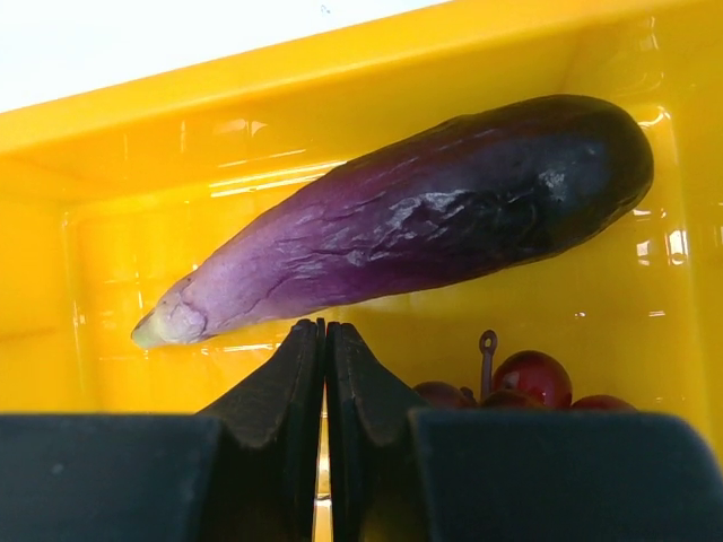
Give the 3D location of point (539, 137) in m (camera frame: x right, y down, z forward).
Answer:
(0.042, -0.032, 0.119)

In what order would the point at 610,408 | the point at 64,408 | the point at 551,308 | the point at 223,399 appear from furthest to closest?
the point at 64,408 > the point at 551,308 > the point at 610,408 > the point at 223,399

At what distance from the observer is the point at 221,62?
116 mm

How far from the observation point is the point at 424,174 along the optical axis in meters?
0.12

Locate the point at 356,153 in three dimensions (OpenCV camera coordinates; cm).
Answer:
(-0.2, -3.9, 16.3)

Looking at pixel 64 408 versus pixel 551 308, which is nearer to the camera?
pixel 551 308

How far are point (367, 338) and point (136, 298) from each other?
0.09 meters

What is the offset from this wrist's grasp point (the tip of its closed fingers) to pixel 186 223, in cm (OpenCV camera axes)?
(-5.4, -3.6, 3.2)

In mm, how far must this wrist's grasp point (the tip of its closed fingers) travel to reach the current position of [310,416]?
56

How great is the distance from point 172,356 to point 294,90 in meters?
0.12

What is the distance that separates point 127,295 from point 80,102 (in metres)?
0.09

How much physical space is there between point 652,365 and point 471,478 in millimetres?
145

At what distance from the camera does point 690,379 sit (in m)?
0.15

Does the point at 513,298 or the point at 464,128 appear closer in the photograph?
the point at 464,128

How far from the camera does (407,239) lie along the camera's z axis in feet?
0.41

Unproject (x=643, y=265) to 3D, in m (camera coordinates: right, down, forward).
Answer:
(0.084, -0.002, 0.151)

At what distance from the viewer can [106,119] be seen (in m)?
0.12

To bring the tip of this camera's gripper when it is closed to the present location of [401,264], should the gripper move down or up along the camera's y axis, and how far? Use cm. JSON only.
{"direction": "up", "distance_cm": 2.0}

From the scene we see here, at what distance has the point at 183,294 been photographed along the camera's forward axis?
0.15m

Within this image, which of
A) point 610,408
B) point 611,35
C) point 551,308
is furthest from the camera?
point 551,308

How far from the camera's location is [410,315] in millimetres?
165

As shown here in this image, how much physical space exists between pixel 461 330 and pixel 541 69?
3.19 inches

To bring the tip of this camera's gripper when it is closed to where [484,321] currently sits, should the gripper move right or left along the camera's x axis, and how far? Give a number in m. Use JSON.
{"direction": "right", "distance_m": 0.051}

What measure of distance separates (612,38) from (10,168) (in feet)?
0.54

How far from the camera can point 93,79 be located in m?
0.19

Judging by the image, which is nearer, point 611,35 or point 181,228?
point 611,35

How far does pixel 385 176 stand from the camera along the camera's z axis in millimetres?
127
